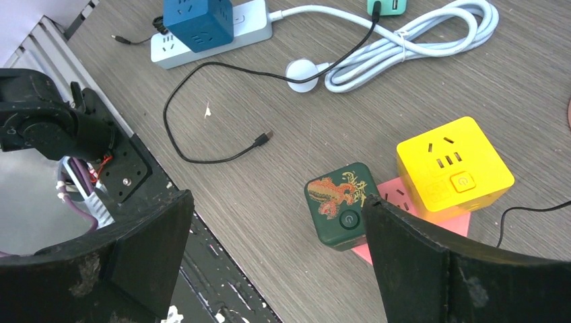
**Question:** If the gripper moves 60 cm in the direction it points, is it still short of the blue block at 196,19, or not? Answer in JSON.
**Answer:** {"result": false}

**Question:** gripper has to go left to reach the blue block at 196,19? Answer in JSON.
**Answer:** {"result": true}

